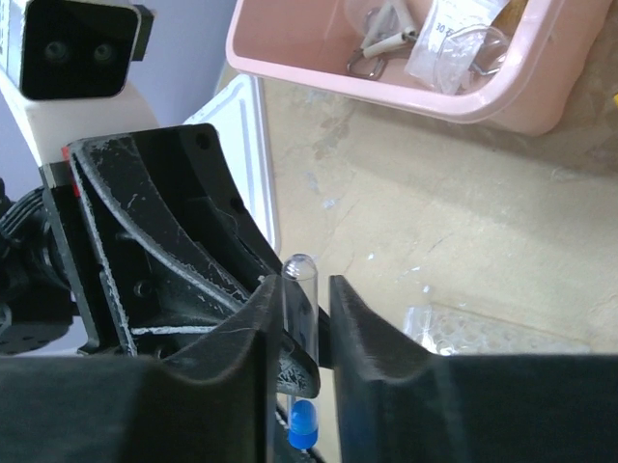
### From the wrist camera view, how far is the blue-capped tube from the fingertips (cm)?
1.0 cm

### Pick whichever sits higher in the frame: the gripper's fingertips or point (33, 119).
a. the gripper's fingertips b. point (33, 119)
b. point (33, 119)

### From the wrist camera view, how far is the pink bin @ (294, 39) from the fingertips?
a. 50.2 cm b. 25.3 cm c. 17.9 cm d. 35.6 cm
d. 35.6 cm

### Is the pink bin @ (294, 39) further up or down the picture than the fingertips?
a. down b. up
b. up

